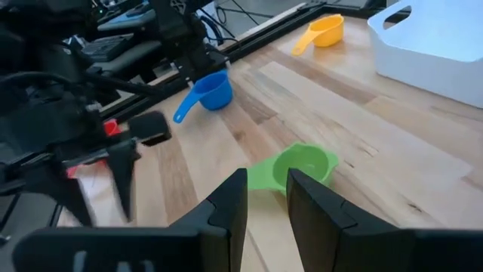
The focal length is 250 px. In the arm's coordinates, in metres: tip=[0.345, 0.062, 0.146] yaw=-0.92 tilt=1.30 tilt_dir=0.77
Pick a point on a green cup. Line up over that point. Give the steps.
Green cup: pixel (304, 157)
Where the gripper would land: below the picture
Gap right in the picture ≈ 0.010 m
Gap up in the picture ≈ 0.142 m
Picture right, in the arm's axes = (cos(yaw), sin(yaw)) = (cos(-0.92), sin(-0.92)) = (0.606, -0.796)
Picture up, in the arm's axes = (-sin(yaw), cos(yaw)) = (0.796, 0.606)
Move = gap right × picture right + gap up × picture up = 0.010 × (0.606, -0.796) + 0.142 × (0.796, 0.606) = (0.119, 0.078) m
Goal = tip + move = (0.345, 0.062) + (0.119, 0.078) = (0.464, 0.140) m
Distance to move = √(0.119² + 0.078²) = 0.142 m
Lined up to begin with (within 0.02 m)? 0.142 ≥ 0.02, so no
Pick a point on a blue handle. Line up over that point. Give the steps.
Blue handle: pixel (193, 97)
Where the gripper would land: below the picture
Gap right in the picture ≈ -0.155 m
Gap up in the picture ≈ 0.340 m
Picture right, in the arm's axes = (cos(yaw), sin(yaw)) = (cos(-0.92), sin(-0.92)) = (0.606, -0.796)
Picture up, in the arm's axes = (-sin(yaw), cos(yaw)) = (0.796, 0.606)
Move = gap right × picture right + gap up × picture up = -0.155 × (0.606, -0.796) + 0.340 × (0.796, 0.606) = (0.177, 0.329) m
Goal = tip + move = (0.345, 0.062) + (0.177, 0.329) = (0.522, 0.391) m
Distance to move = √(0.177² + 0.329²) = 0.374 m
Lined up to begin with (within 0.02 m)? 0.374 ≥ 0.02, so no
